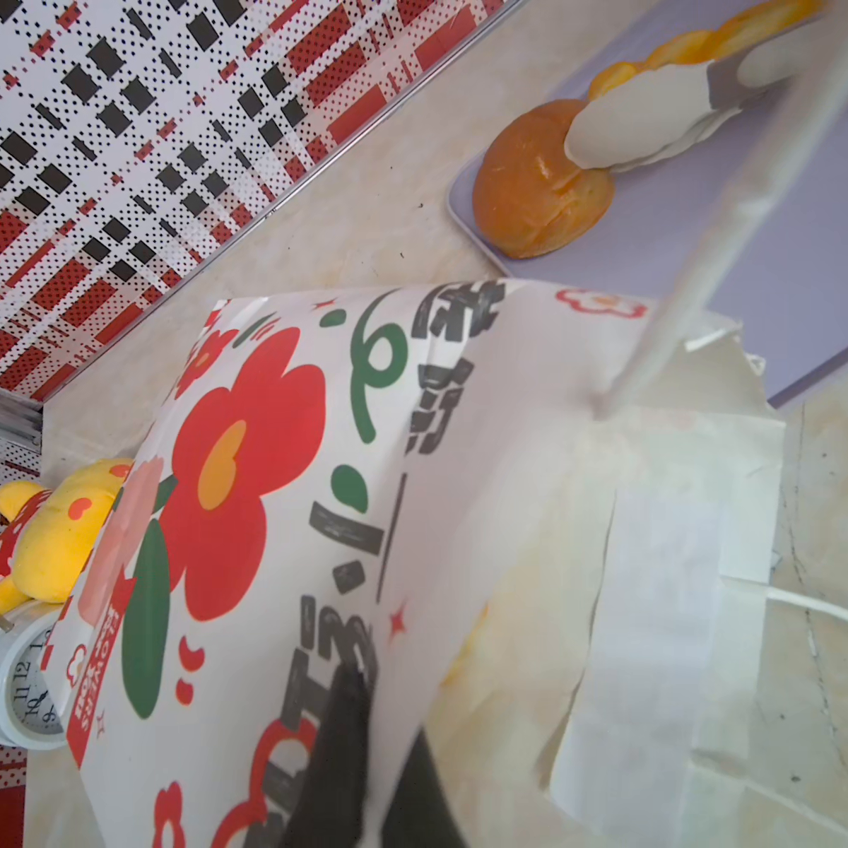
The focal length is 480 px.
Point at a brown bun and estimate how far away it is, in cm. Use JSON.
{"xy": [540, 198], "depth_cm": 28.4}
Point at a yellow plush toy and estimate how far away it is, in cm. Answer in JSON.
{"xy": [17, 567], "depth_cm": 32.0}
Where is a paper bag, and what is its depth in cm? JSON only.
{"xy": [375, 454], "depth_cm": 11.1}
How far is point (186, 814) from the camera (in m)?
0.111
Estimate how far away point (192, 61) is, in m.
0.434
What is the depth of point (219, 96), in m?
0.461
